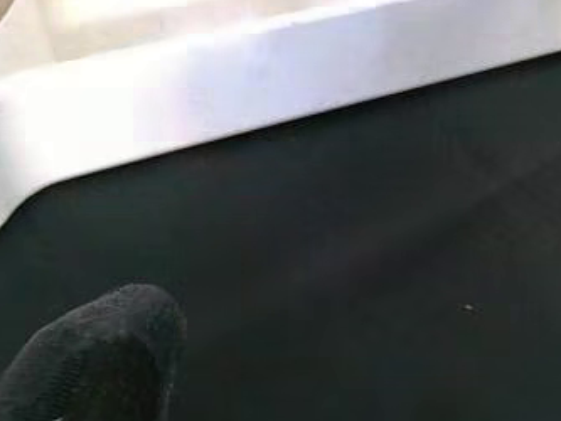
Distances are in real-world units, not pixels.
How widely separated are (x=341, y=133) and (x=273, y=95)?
2.8cm

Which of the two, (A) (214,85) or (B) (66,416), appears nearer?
(B) (66,416)

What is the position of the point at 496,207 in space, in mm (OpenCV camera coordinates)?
(68, -1, 211)

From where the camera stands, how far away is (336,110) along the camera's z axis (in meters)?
0.245

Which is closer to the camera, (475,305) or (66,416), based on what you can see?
(66,416)

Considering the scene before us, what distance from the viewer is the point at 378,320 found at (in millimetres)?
177

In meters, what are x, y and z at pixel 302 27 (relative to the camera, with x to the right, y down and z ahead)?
(0.007, -0.056, 0.214)

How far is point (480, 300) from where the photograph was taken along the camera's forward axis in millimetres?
183

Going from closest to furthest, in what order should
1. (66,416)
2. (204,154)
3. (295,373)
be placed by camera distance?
(66,416)
(295,373)
(204,154)

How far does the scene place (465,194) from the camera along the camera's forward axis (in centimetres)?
21.5

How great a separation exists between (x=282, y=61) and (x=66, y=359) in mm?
156

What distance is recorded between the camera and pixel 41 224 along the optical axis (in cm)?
19.8

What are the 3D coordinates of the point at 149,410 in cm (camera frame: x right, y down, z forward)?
(-1.6, 2.4, 8.4)

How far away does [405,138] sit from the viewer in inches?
9.20

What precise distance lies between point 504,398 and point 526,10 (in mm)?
156

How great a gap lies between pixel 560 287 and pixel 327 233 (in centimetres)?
6.8

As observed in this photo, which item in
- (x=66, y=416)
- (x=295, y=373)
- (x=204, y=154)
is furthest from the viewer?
(x=204, y=154)

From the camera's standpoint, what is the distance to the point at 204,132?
222mm

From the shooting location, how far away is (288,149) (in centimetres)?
22.8

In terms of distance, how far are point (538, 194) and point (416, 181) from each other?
0.040 meters

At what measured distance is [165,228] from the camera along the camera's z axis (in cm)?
19.8

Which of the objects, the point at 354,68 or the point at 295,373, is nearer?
the point at 295,373

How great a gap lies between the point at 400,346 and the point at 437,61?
0.120 metres
